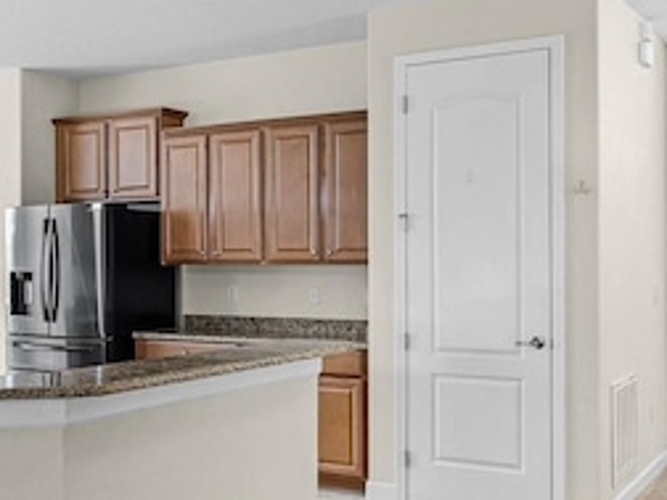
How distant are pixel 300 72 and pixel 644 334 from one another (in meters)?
2.55

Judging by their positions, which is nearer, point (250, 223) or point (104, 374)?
point (104, 374)

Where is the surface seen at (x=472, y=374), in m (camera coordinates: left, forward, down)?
(-0.68, 5.30, 0.63)

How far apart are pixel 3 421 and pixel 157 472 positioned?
0.62 m

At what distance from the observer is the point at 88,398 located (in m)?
2.66

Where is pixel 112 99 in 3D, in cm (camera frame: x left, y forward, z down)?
(159, 711, -109)

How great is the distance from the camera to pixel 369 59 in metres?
5.67

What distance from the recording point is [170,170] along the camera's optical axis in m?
6.49

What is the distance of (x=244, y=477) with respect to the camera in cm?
353

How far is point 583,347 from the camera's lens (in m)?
5.09

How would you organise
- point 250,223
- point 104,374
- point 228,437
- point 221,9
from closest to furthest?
point 104,374
point 228,437
point 221,9
point 250,223

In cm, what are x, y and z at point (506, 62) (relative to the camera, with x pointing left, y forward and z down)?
(-82, 521, -93)

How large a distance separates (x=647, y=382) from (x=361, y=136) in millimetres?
2138

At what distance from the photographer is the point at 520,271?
5196 mm

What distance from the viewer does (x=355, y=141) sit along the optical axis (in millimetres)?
5918

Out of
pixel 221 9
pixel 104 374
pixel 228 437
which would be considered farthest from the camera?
pixel 221 9

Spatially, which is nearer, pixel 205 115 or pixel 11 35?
pixel 11 35

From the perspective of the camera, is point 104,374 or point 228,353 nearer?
point 104,374

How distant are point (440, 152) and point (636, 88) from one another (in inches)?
49.5

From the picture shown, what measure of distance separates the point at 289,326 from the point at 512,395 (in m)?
1.71

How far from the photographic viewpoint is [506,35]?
17.1 feet

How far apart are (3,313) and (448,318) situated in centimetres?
318

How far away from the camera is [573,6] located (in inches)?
200
